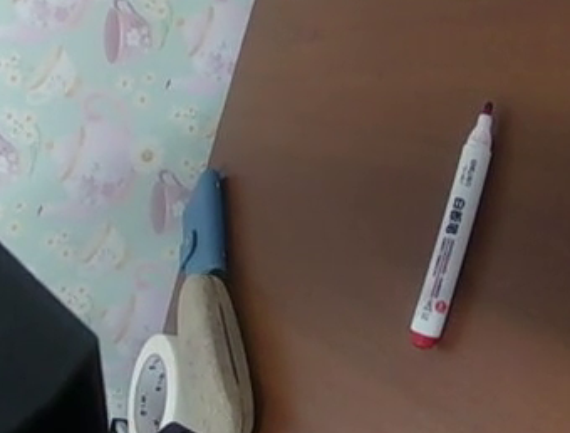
How far is the surface at (x=103, y=9) to the surface at (x=307, y=76)? Reply in plain English.
=> The distance is about 25.9 centimeters.
From where this photo was taken, how far away is the surface at (x=119, y=52)? Reply in plain English.
=> Somewhere near 70.1 centimeters.
What is the distance between the surface at (x=503, y=203) and the surface at (x=196, y=365), measured point to point? Reply in plain English.
=> Looks like 28.5 centimeters.
From the viewpoint of this shot, is the surface at (x=503, y=203) under 17 centimeters away? Answer yes or no.
=> no
how far away is the surface at (x=196, y=365) from the camera in this shot
Reply in plain English.
=> Depth: 53.4 centimeters.
How big is the depth gap between the surface at (x=103, y=9) and the surface at (x=72, y=365)? Reply in plain English.
=> Roughly 58.7 centimeters.
Where along the depth axis is the surface at (x=307, y=76), counting from the camera? Reply in plain English.
=> Maybe 55.7 centimeters.
